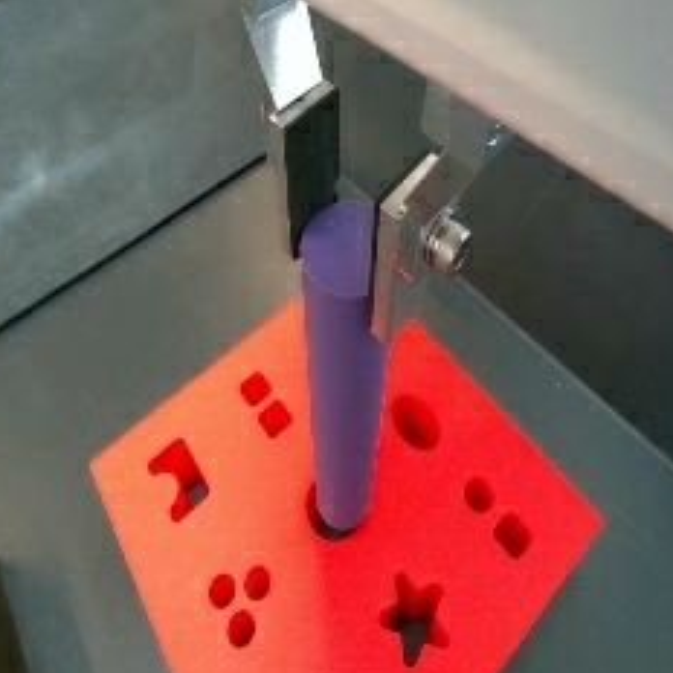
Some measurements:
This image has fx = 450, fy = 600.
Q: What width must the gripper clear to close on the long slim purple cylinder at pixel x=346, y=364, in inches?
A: 1.1 inches
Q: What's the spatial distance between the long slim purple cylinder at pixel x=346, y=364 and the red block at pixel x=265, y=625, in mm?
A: 140 millimetres
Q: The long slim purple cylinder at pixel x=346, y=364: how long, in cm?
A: 14.2 centimetres
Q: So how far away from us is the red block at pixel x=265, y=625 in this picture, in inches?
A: 9.6 inches
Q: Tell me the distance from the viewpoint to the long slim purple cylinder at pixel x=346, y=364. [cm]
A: 16.3 centimetres
